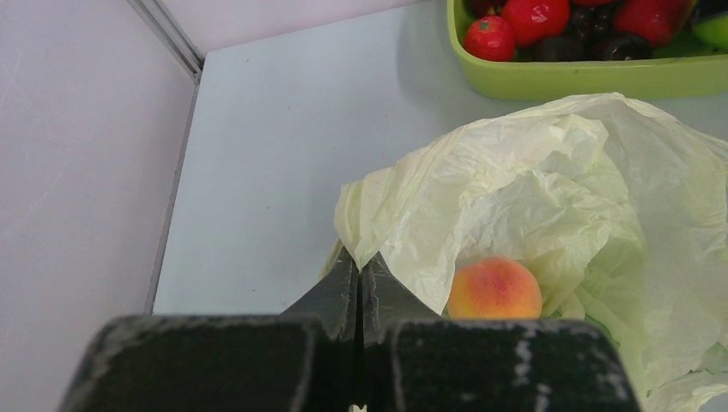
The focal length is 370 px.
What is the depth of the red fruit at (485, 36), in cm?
45.3
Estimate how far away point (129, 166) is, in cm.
50.6
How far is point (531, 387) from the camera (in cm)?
3.1
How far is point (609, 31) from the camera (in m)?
0.452
